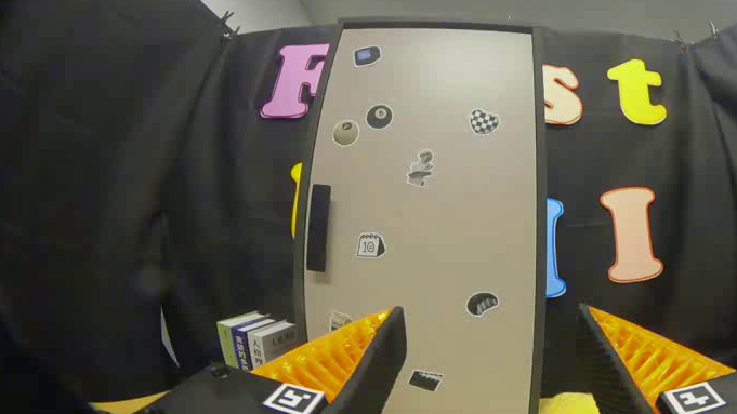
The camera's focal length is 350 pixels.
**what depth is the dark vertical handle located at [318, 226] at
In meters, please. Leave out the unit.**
0.512

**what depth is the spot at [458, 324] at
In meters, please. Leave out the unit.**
0.470

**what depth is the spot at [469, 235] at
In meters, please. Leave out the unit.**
0.474

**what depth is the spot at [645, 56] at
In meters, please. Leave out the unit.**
0.768

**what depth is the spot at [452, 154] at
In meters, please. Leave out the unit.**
0.491

